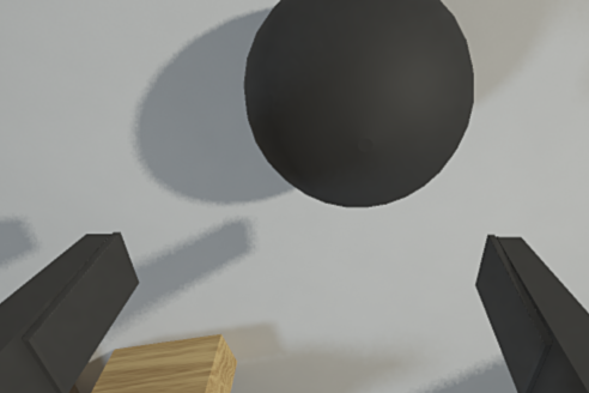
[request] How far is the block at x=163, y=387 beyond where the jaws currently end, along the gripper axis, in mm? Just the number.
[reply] 48
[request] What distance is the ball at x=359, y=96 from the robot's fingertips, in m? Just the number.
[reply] 0.042
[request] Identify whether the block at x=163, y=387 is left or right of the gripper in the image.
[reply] left
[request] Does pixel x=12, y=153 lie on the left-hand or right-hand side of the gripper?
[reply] left
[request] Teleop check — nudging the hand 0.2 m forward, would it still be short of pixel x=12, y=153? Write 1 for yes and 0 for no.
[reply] 0
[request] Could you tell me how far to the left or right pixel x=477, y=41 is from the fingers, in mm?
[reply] 57 to the right
